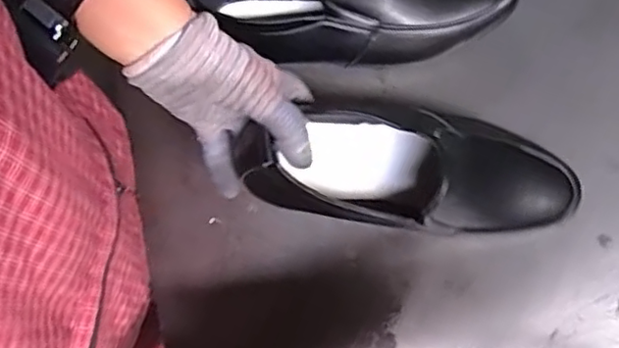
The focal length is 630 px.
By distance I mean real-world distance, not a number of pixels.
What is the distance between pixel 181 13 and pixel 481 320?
14.32 inches

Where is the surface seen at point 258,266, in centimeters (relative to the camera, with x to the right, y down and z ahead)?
(-4.7, 8.6, 57.8)

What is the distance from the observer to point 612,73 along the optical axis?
1.991ft

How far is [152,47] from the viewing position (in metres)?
0.395

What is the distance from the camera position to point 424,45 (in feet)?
1.967

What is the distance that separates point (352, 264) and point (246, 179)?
5.51 inches

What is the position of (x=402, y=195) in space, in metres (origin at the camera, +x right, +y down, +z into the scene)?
(0.082, 0.020, 0.549)

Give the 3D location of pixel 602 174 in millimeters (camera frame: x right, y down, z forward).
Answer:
(274, 2, 585)

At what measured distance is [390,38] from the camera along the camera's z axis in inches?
23.23

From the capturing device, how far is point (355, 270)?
56.5cm

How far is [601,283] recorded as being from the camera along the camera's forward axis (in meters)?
0.556

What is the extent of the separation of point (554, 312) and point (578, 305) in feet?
0.072

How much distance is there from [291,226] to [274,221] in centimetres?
1.8

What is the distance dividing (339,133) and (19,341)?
0.292 metres

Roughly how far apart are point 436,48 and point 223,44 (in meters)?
0.263

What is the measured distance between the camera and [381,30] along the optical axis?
0.585 meters

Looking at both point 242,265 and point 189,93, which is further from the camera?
point 242,265

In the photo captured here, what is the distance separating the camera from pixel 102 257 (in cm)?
42.7

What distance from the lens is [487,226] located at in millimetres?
517
